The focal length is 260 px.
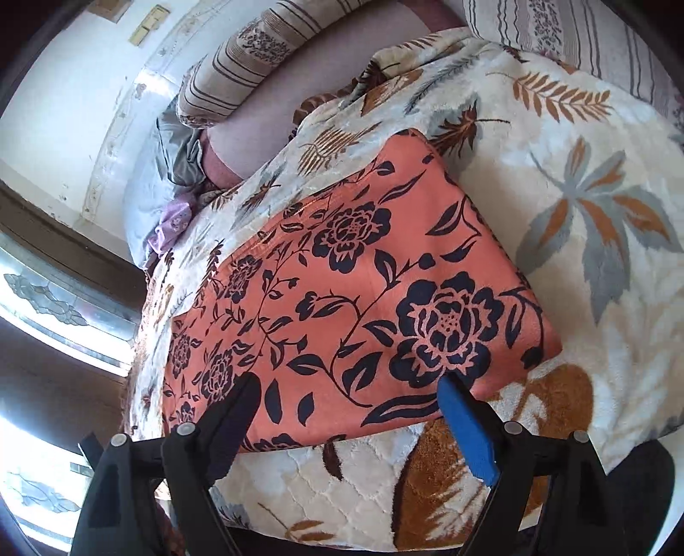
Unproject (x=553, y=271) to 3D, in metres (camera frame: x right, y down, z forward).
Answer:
(0.128, -0.018, 0.125)

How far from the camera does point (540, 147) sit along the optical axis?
15.5 cm

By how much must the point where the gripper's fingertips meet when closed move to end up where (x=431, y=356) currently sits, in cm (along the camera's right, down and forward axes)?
(4.7, -0.5, 1.2)

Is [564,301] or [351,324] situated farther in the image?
[351,324]

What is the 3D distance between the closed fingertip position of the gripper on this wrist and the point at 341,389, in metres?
0.03

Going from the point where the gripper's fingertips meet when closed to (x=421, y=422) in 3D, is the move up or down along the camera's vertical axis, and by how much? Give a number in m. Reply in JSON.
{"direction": "down", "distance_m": 0.038}

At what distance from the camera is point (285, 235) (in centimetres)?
29.5

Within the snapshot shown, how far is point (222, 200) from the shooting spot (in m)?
0.61

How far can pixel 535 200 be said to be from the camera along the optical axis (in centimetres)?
14.7

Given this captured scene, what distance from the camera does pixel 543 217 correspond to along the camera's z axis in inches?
5.47

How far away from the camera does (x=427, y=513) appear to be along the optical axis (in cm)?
11.7

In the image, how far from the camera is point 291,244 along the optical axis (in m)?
0.26

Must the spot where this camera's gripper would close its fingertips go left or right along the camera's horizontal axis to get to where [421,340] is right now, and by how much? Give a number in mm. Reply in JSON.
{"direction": "right", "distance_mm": 43}

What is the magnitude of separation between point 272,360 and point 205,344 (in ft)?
0.53

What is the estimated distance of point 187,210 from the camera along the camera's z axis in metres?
0.61

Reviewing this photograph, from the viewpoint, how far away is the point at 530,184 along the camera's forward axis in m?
0.15

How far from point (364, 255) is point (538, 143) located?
0.647ft

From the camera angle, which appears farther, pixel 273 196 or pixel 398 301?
pixel 273 196

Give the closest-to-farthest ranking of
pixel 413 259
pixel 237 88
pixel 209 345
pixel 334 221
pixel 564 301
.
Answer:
pixel 564 301, pixel 413 259, pixel 334 221, pixel 209 345, pixel 237 88

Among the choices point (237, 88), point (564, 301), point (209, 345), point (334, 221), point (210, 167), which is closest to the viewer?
point (564, 301)

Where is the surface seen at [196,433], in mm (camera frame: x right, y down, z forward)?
(-50, 44, 68)

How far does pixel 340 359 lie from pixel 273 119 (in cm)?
59.5

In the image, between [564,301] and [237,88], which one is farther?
[237,88]

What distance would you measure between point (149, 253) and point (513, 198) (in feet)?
3.22

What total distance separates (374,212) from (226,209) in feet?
1.63

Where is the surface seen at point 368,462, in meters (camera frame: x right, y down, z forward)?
(0.015, 0.108, 0.152)

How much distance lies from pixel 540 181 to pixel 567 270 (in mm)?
83
